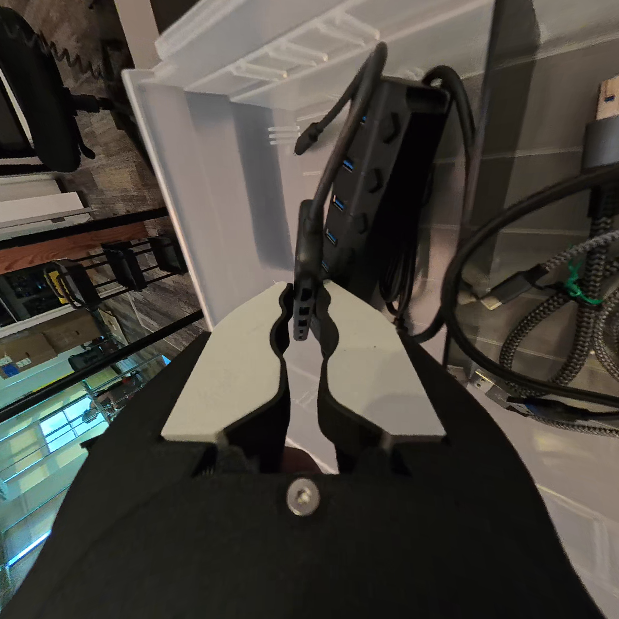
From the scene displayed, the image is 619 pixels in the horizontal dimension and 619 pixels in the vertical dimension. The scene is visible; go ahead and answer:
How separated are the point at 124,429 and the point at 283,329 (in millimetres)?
55

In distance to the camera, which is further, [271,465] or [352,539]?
[271,465]

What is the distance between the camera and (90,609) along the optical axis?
1.48 inches

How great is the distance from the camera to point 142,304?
3.278 m

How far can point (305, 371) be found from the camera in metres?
0.229

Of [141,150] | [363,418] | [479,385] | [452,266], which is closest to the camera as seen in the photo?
[363,418]

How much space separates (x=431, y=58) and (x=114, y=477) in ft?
0.588

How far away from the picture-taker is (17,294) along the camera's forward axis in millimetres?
4805

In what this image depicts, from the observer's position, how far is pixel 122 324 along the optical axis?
4551mm

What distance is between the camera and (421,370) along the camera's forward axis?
0.080 m

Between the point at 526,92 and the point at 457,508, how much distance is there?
0.521 feet

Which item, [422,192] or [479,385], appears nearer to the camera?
[422,192]

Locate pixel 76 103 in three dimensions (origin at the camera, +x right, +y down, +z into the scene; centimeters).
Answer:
(-100.5, -88.8, 115.6)

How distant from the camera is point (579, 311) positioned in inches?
5.11

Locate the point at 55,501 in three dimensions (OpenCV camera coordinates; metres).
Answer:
(-4.505, 3.398, 4.800)

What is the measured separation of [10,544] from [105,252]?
588.3cm

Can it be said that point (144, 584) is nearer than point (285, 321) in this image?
Yes

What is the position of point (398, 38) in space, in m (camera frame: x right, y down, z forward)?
(0.033, -0.100, 0.100)

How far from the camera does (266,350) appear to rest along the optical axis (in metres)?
0.086

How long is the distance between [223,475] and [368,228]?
11.9 centimetres

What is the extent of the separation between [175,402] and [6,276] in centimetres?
692.5

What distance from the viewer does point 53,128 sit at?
1092mm

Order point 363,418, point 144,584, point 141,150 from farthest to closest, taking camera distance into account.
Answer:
point 141,150 → point 363,418 → point 144,584
